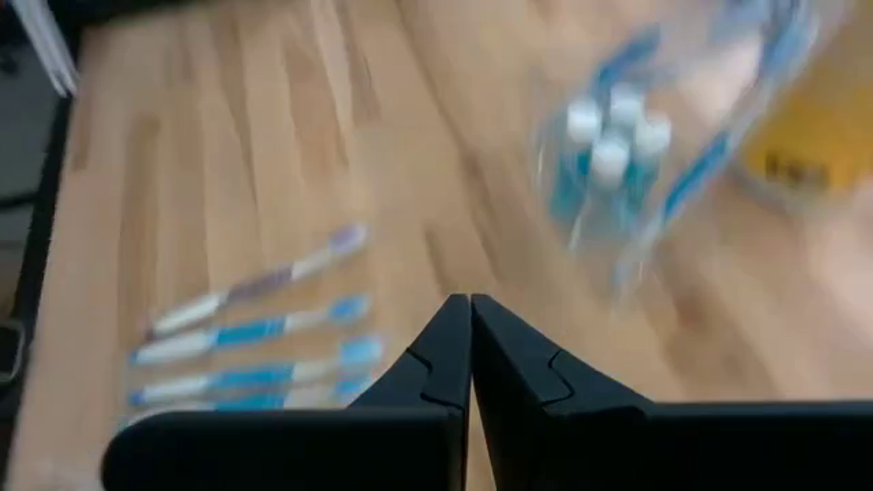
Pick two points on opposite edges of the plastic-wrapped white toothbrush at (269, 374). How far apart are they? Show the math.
Actual size ≈ 18.7 cm
Opposite edges: (132, 405), (382, 350)
Size in pixels = √((382 − 132)² + (405 − 350)²) = 256 px
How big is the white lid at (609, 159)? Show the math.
Actual size ≈ 3.0 cm
Opposite edges: (607, 185), (612, 137)
Size in pixels = √((612 − 607)² + (185 − 137)²) = 48 px
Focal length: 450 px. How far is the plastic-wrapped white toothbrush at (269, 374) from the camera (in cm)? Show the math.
Distance = focal length × actual size / size in pixels = 450 × 18.7 / 256 = 32.9 cm
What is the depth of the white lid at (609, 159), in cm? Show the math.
Distance = focal length × actual size / size in pixels = 450 × 3.0 / 48 = 28.1 cm
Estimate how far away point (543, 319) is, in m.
0.329
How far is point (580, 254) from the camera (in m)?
0.347
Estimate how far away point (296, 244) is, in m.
0.366
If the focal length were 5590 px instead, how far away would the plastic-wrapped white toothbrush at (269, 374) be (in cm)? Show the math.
Distance = focal length × actual size / size in pixels = 5590 × 18.7 / 256 = 408.3 cm
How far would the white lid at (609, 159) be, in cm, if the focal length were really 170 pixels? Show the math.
Distance = focal length × actual size / size in pixels = 170 × 3.0 / 48 = 10.6 cm
